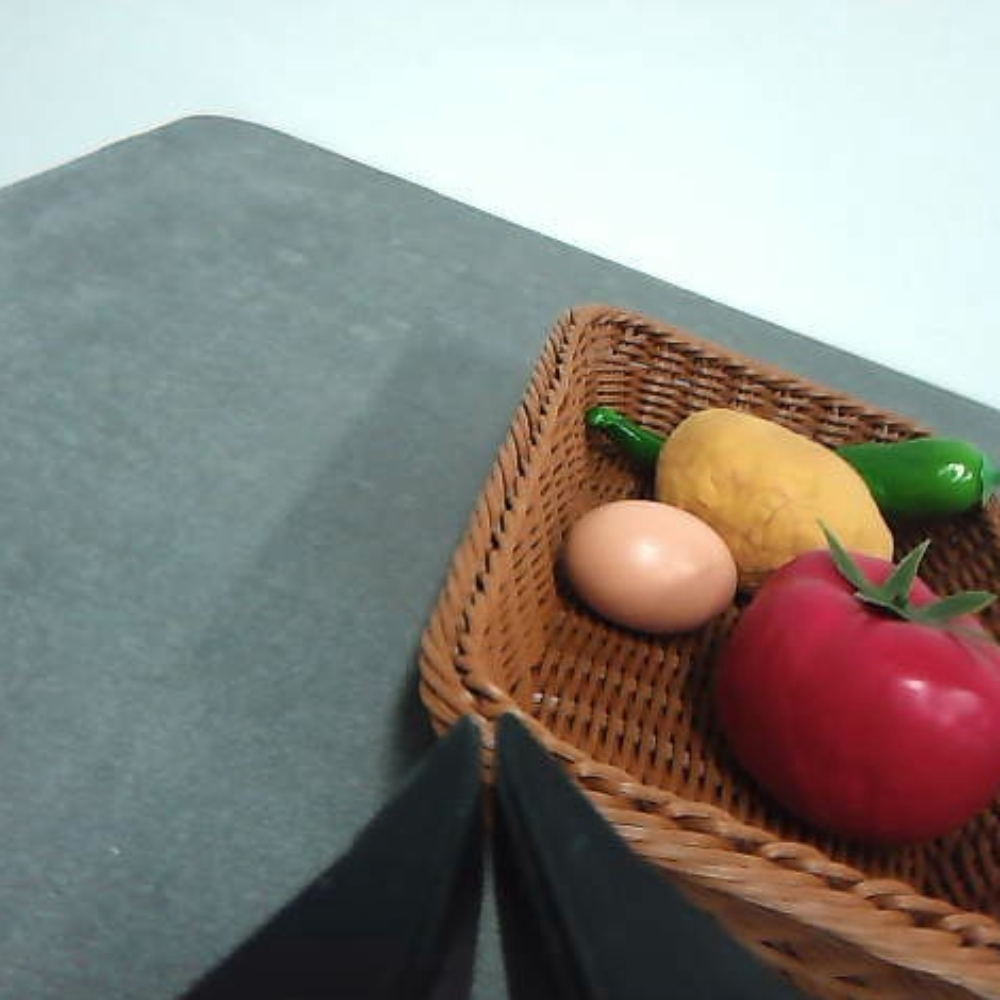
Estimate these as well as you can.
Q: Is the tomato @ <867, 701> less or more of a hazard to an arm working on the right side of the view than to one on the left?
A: more
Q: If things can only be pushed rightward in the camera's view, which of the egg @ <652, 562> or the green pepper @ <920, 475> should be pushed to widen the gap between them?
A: the green pepper
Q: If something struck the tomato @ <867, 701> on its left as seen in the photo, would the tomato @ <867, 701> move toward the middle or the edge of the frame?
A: the edge
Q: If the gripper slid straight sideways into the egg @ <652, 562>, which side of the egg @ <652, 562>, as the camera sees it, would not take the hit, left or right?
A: right
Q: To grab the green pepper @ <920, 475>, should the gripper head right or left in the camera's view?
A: right
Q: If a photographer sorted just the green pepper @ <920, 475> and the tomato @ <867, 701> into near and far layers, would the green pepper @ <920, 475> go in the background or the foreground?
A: the background
